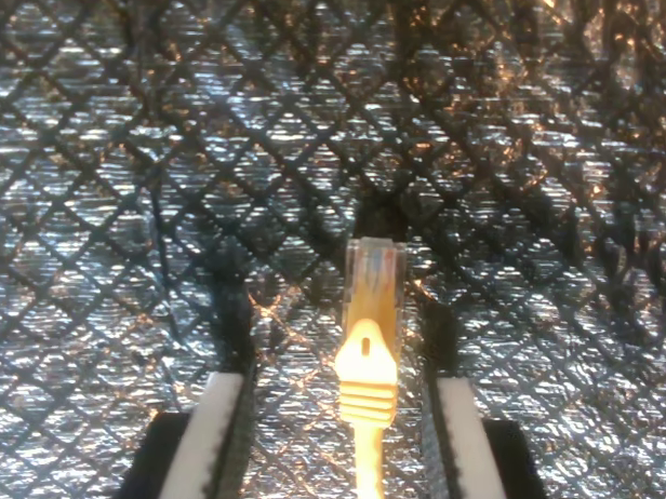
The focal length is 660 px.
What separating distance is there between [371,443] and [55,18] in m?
0.10

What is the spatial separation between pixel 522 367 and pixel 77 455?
100mm

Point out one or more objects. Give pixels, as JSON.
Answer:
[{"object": "cable", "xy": [369, 347]}]

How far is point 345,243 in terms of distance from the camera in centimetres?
13.1

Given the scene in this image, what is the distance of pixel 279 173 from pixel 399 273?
0.03 metres

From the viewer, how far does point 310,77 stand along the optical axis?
0.388 feet

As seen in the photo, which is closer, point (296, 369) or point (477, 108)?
point (477, 108)

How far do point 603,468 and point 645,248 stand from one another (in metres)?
0.06

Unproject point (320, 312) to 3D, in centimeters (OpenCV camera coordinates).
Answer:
(-0.3, 1.3, 13.7)

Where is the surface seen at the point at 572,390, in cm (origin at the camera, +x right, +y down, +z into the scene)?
(5.3, 3.1, 14.5)

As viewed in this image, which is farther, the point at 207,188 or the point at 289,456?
the point at 289,456

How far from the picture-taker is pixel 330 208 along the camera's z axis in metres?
0.13

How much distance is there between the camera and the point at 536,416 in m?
0.15

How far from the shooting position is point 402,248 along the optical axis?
0.433 feet

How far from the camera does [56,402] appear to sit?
0.467 ft

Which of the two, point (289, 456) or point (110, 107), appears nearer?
point (110, 107)

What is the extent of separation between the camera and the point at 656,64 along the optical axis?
11.9 centimetres

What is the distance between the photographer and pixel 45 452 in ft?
0.48
